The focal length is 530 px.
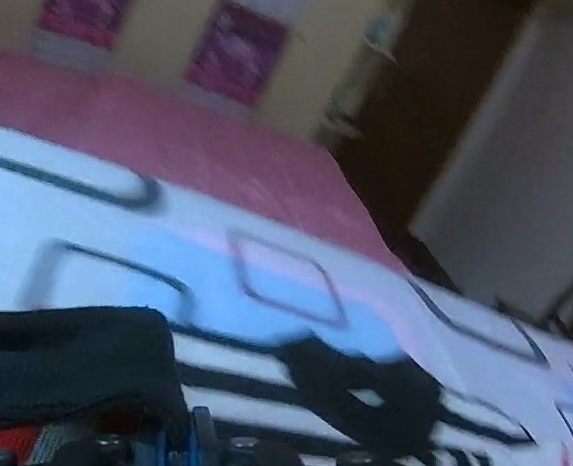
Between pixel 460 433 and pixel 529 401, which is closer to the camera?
pixel 460 433

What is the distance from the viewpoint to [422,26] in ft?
9.790

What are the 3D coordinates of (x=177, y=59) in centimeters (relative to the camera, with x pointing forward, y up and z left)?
(235.3, 81.8, 47.7)

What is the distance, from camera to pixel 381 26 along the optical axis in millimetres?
2899

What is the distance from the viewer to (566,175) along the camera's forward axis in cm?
270.3

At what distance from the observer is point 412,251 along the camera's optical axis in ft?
11.426

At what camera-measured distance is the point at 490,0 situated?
9.876ft

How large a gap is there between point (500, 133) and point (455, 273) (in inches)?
38.19

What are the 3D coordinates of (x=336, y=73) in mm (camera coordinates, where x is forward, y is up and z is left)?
(2613, 806, -271)

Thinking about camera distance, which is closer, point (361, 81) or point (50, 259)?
point (50, 259)

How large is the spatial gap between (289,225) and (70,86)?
0.840 m

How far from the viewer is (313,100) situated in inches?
104.32

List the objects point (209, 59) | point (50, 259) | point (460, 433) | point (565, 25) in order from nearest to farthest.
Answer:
point (50, 259), point (460, 433), point (209, 59), point (565, 25)

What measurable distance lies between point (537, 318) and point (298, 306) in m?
2.495

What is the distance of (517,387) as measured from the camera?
0.555 m

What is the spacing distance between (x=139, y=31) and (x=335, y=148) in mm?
1393

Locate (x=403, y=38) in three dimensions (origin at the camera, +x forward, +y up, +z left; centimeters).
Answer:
(299.5, 116.1, -73.2)

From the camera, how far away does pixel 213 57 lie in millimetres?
2398

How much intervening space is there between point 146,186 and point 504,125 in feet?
10.714

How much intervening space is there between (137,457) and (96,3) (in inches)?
95.72

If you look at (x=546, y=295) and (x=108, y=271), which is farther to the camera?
(x=546, y=295)

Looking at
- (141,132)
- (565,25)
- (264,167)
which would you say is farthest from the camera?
(565,25)

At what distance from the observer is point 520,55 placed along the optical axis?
322.3cm
